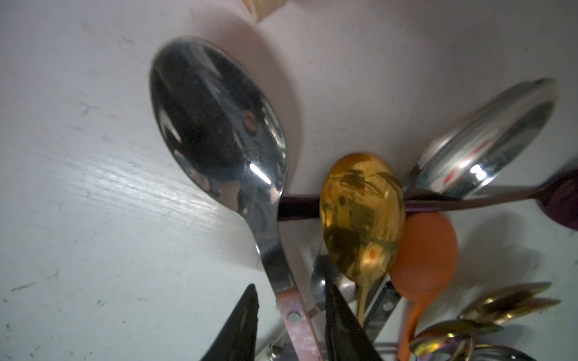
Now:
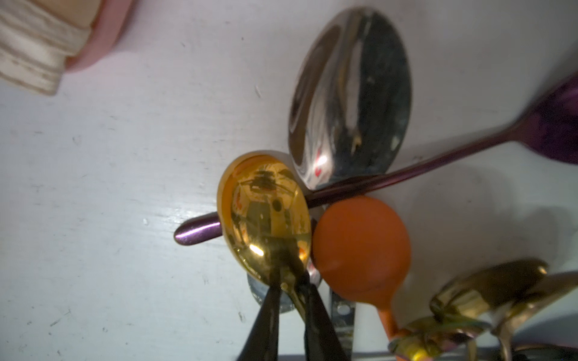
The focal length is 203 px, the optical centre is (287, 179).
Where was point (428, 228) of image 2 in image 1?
[460, 249]
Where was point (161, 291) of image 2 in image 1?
[203, 266]
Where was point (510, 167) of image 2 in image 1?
[524, 216]
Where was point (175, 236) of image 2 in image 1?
moved
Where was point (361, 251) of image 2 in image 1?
[428, 258]
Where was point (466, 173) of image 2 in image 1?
[500, 213]
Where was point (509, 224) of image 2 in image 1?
[506, 256]
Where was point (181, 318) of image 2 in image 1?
[212, 299]
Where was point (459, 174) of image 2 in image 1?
[496, 213]
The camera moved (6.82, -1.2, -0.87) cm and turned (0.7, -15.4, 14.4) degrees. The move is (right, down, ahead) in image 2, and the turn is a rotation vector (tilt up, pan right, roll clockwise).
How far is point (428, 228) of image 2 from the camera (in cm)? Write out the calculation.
Match in image 1: (460, 249)
Lens distortion: small
Corrected for the turn = (460, 249) rotated by (-0.7, 15.4, -14.4) degrees = (607, 207)
Shift in x = 607 − 428 = 179 px
Pixels from centre = 607 − 287 = 320 px
Depth = (focal length × move right − pixels from centre × move ahead) ÷ shift = (203 × 6.82 − 320 × (-0.87)) ÷ 179 = (1384.46 − (-278.4)) ÷ 179 = 1662.86 ÷ 179 = 9.3 cm
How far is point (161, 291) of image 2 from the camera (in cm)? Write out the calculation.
Match in image 1: (203, 266)
Lens distortion: small, but non-square pixels can throw off triangulation
Depth ≈ 11.3 cm
